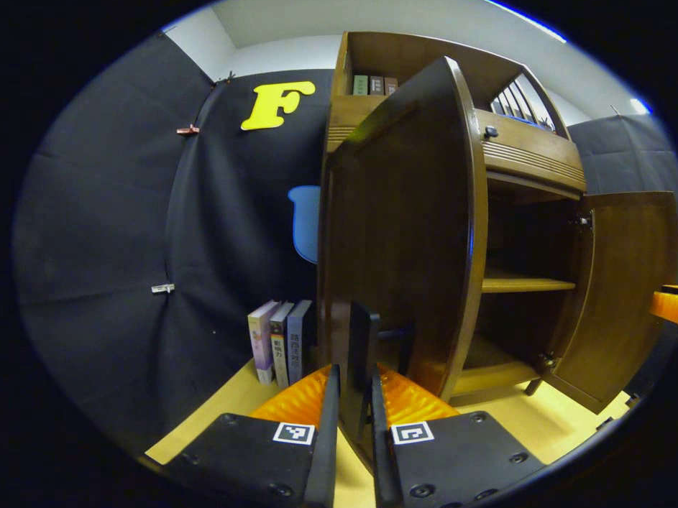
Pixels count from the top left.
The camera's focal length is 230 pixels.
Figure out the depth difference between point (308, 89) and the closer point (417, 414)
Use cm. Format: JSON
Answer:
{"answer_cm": 67.9}
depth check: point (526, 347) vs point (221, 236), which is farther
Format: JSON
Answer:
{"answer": "point (221, 236)"}
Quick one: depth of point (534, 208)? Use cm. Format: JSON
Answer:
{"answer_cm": 45.9}
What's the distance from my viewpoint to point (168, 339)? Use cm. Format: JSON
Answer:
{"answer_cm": 67.5}
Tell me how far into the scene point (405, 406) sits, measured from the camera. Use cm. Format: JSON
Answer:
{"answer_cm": 7.6}
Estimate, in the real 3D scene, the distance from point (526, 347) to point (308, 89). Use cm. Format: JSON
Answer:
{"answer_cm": 133.9}
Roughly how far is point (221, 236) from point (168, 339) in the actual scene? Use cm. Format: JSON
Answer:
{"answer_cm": 53.3}
